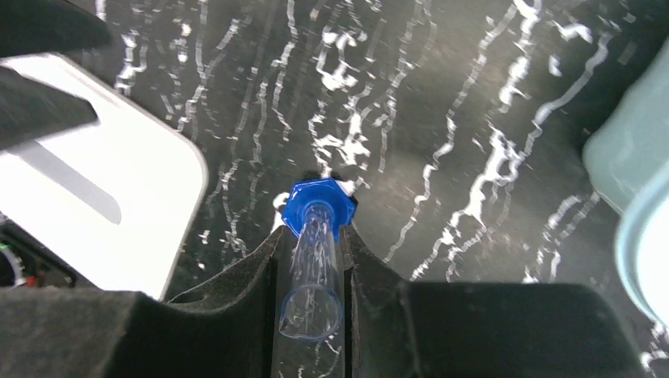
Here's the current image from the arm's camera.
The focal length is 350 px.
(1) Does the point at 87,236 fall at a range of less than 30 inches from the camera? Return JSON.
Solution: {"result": true}
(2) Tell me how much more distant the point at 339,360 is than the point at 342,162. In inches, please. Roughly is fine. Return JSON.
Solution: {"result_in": 2}
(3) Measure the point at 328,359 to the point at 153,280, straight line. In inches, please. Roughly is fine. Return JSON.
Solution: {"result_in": 8}
